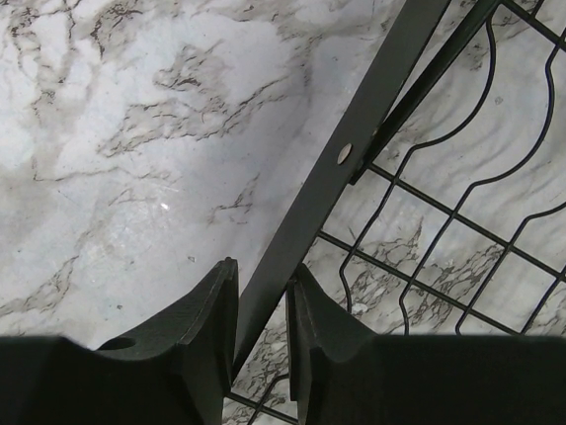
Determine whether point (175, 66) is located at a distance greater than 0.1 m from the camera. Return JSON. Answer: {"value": true}
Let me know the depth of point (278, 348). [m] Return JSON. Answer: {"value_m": 0.207}
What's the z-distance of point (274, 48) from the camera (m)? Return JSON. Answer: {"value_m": 0.181}
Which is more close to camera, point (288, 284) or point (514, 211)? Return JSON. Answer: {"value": "point (288, 284)"}
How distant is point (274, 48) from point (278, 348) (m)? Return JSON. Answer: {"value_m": 0.152}
